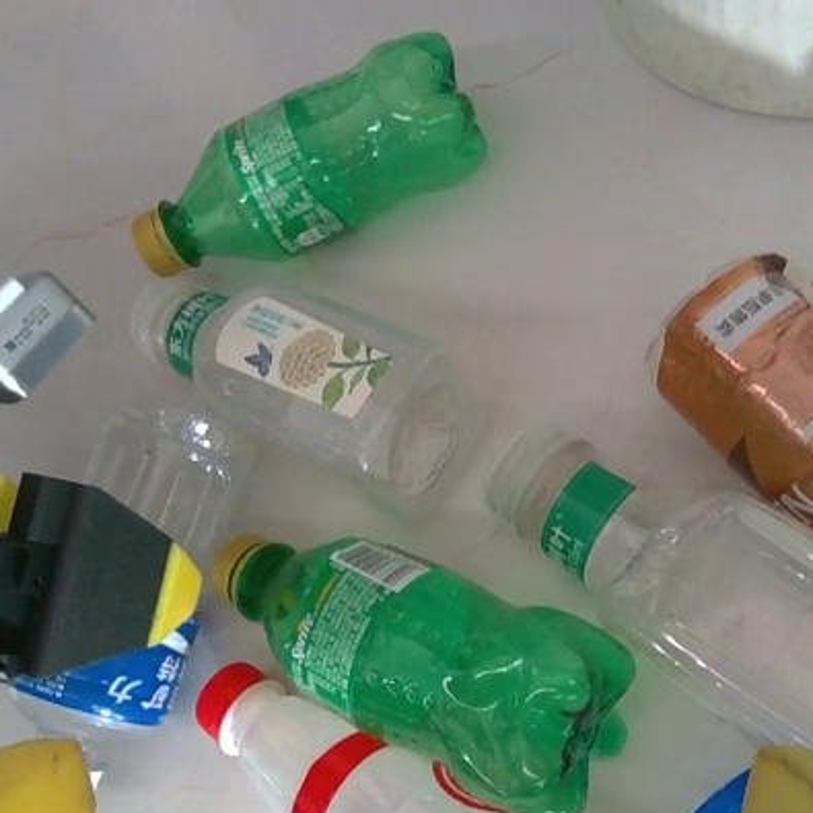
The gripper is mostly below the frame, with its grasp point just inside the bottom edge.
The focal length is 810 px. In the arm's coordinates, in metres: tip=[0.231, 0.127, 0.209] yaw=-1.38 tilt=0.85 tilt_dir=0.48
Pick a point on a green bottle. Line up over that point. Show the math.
Green bottle: at (299, 173)
Spot straight below the gripper: (587, 781)
Offset right in the image ≈ -0.098 m
Offset up in the image ≈ 0.234 m
Image right, in the arm's axes = (cos(yaw), sin(yaw)) = (cos(-1.38), sin(-1.38)) = (0.190, -0.982)
Image up, in the arm's axes = (-sin(yaw), cos(yaw)) = (0.982, 0.190)
Move = offset right × image right + offset up × image up = -0.098 × (0.190, -0.982) + 0.234 × (0.982, 0.190) = (0.211, 0.141) m
Target = tip + move = (0.231, 0.127) + (0.211, 0.141) = (0.442, 0.268) m
Length of the move = √(0.211² + 0.141²) = 0.254 m
Lined up before the move (within 0.02 m)? 0.254 ≥ 0.02, so no
